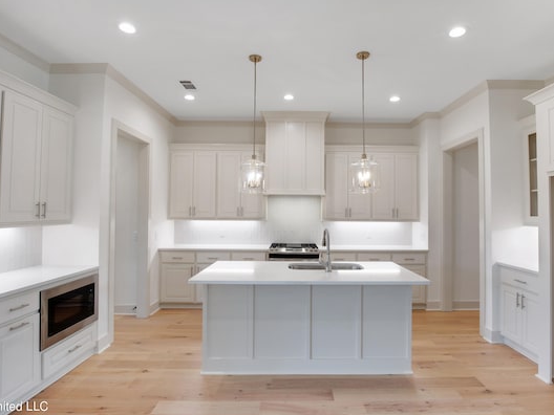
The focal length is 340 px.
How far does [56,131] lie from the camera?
3189 mm

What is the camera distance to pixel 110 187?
362cm

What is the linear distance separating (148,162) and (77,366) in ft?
8.13

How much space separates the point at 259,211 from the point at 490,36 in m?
3.58

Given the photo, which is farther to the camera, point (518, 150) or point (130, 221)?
point (130, 221)

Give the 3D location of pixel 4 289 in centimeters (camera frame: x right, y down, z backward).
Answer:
(-189, 57, -245)

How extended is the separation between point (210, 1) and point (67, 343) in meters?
3.02

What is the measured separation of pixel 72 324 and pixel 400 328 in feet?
9.45

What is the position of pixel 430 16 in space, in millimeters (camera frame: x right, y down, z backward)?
(1165, -1449, -2475)

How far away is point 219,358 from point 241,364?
20 centimetres

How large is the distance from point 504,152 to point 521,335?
1.94 metres

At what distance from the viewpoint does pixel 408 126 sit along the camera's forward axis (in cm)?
543

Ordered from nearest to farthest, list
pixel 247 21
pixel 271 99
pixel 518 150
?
pixel 247 21
pixel 518 150
pixel 271 99

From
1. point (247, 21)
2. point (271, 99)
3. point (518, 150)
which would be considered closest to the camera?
point (247, 21)

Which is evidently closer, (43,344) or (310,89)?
(43,344)

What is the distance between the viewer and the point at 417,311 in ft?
15.9

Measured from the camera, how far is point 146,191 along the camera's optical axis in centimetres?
457

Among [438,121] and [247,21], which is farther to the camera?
[438,121]

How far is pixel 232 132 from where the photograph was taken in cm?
553

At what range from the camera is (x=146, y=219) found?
180 inches

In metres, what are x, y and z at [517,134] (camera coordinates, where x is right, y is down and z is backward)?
(2.70, -0.82, -3.63)

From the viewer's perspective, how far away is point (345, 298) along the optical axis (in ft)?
9.62

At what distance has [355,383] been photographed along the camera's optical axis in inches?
111
